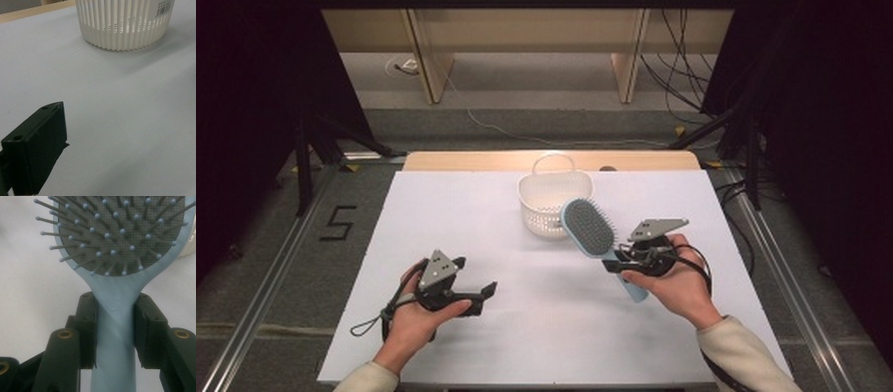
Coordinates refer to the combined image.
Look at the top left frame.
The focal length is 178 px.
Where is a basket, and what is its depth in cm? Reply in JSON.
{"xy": [124, 22], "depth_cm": 22.9}
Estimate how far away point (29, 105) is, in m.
0.19
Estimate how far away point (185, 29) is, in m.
0.33
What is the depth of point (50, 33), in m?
0.30
